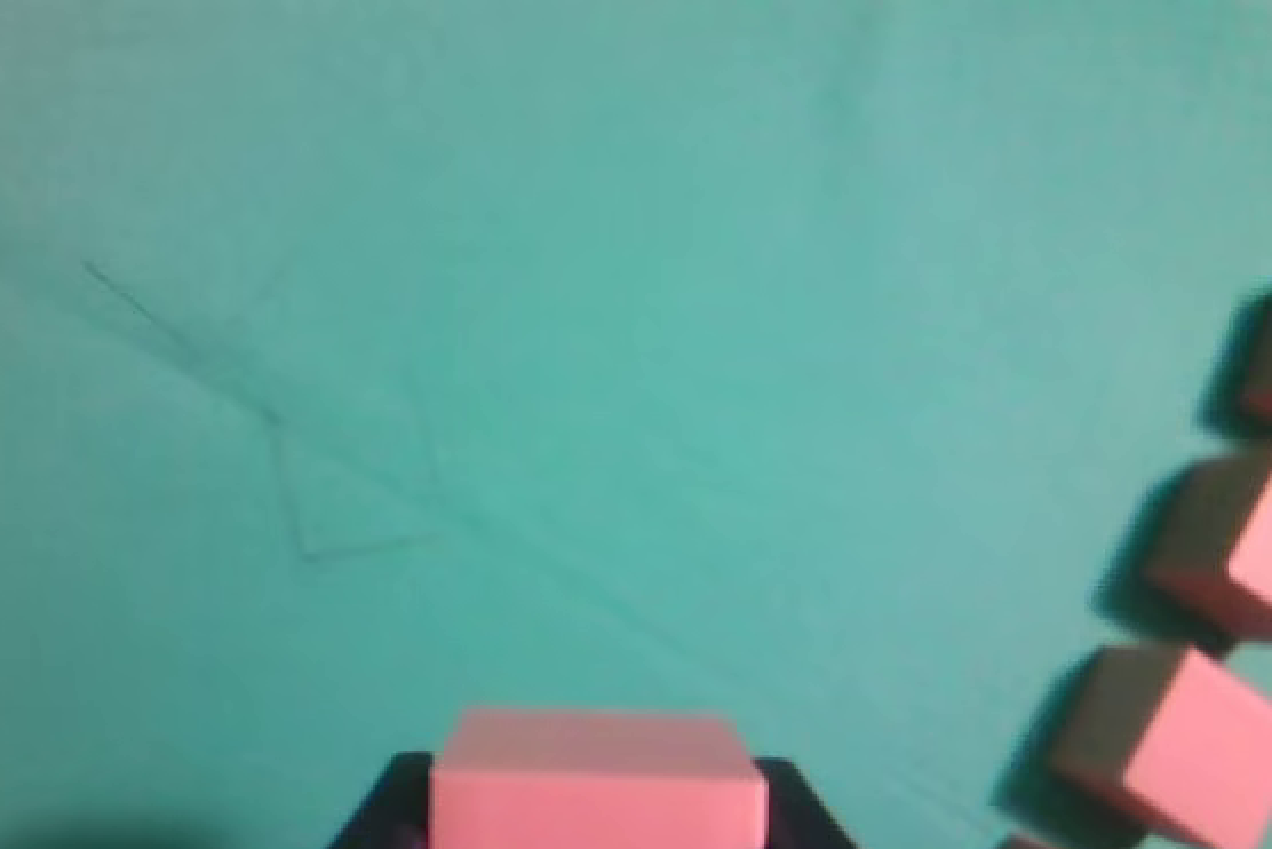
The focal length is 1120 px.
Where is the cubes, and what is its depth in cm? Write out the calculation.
Position in the image: (1183, 744)
Edges: (1136, 822), (1219, 664)
Span in the image = √((1219 - 1136)² + (822 - 664)²) = 178 px
True span ≈ 3.8 cm
Depth = focal length × true span / span in the image = 1120 × 3.8 / 178 = 23.9 cm
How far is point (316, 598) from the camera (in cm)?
22.9
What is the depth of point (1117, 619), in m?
0.252
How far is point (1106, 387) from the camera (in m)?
0.255
